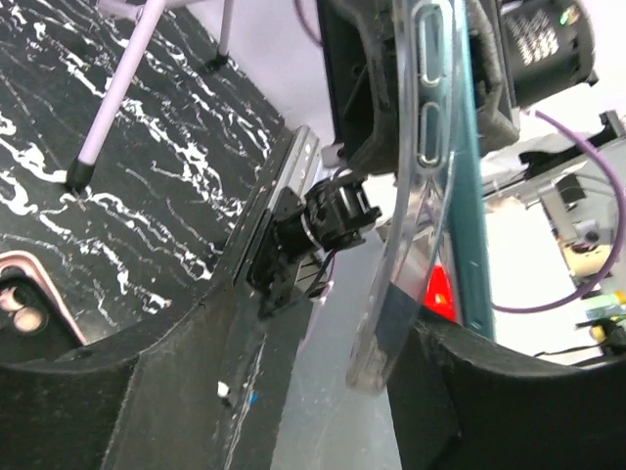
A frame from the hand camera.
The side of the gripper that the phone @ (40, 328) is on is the left.
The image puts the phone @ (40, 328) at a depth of 10.8 inches.
